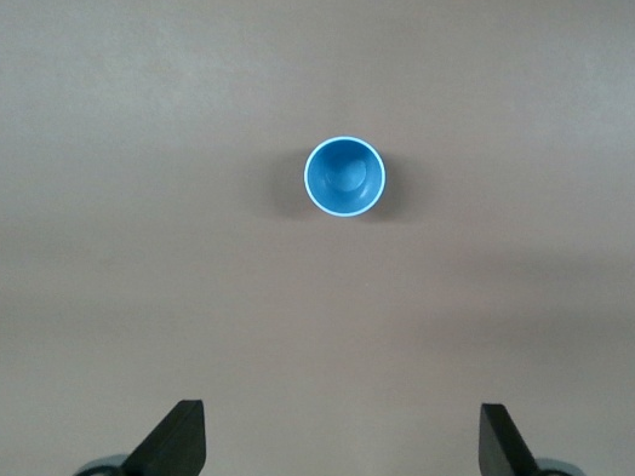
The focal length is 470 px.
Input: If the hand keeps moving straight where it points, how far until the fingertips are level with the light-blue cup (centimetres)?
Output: roughly 40.8 centimeters
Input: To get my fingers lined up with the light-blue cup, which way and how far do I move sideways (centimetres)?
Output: left: 2.6 centimeters
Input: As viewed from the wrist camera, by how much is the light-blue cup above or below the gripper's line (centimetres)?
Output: up: 10.1 centimeters
